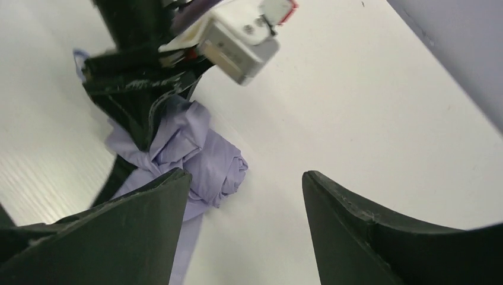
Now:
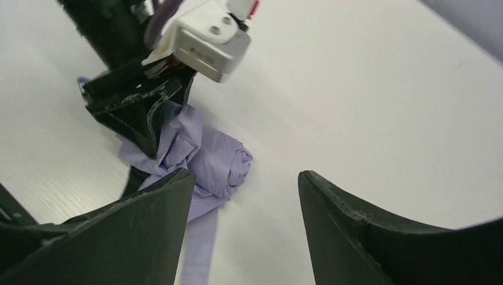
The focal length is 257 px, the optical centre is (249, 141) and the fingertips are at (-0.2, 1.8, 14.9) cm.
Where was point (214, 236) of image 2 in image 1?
[194, 243]
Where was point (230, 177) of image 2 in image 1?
[224, 185]
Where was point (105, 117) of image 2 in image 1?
[103, 99]
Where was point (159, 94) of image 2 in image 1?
[172, 85]
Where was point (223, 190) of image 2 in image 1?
[214, 197]
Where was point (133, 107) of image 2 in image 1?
[135, 94]
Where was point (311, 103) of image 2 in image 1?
[309, 120]
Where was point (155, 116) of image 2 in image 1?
[158, 108]
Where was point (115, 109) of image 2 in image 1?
[117, 92]
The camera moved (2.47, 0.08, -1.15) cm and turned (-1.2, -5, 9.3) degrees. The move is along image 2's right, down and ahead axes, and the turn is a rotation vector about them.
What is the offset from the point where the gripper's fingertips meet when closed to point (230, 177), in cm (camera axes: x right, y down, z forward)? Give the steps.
In image 1: (224, 185)
Lens distortion: small
Corrected for the turn = (224, 185) rotated by (1.2, 5, -9.3) degrees = (253, 181)
Parallax in x = 253 - 230 = 23 px
Pixels from centre = 253 - 249 = 4 px
Depth = (focal length * move right - pixels from centre * move ahead) / parallax = (257 * 2.47 - 4 * (-1.15)) / 23 = (634.79 - (-4.6)) / 23 = 639.39 / 23 = 27.8 cm
Right of the camera = (x - centre x) * depth / focal length = (230 - 249) * 27.8 / 257 = -2.1 cm
Down from the camera = (y - centre y) * depth / focal length = (177 - 141) * 27.8 / 257 = 3.9 cm
Offset = (right, down, depth) - fingertips = (-2.1, 3.9, 27.8) - (-0.2, 1.8, 14.9) = (-1.9, 2.1, 12.9) cm
Would closing now pinch that exact spot? no
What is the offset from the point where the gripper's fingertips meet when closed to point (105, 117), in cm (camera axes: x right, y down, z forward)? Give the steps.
In image 1: (103, 99)
Lens distortion: small
Corrected for the turn = (103, 99) rotated by (1.2, 5, -9.3) degrees = (126, 117)
Parallax in x = 126 - 105 = 21 px
Pixels from centre = 126 - 249 = -123 px
Depth = (focal length * move right - pixels from centre * move ahead) / parallax = (257 * 2.47 - (-123) * (-1.15)) / 21 = (634.79 - 141.45) / 21 = 493.34 / 21 = 23.5 cm
Right of the camera = (x - centre x) * depth / focal length = (105 - 249) * 23.5 / 257 = -13.2 cm
Down from the camera = (y - centre y) * depth / focal length = (117 - 141) * 23.5 / 257 = -2.2 cm
Offset = (right, down, depth) - fingertips = (-13.2, -2.2, 23.5) - (-0.2, 1.8, 14.9) = (-13.0, -4.0, 8.6) cm
Would closing now pinch that exact spot? no
